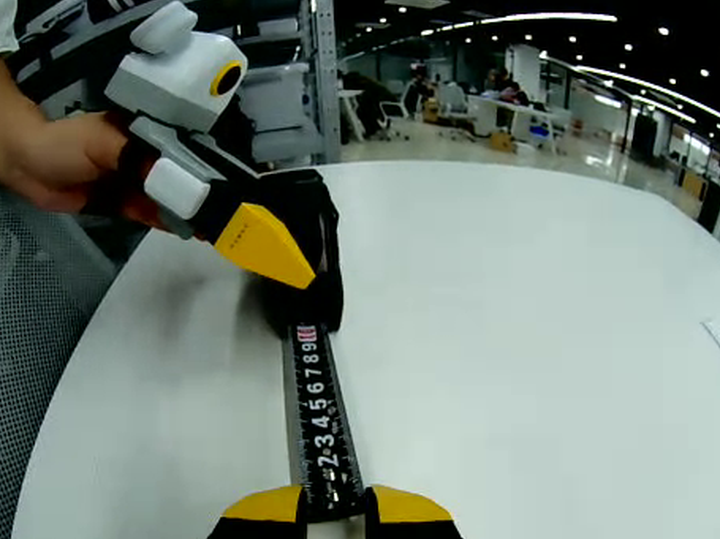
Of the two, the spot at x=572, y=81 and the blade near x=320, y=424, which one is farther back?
spot at x=572, y=81
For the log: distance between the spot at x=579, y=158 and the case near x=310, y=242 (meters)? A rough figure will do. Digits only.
4.88
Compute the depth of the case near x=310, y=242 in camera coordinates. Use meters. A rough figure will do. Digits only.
0.19
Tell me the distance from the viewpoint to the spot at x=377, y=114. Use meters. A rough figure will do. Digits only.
4.14
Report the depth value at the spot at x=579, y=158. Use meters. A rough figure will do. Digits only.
3.68
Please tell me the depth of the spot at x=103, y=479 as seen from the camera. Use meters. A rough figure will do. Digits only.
0.11
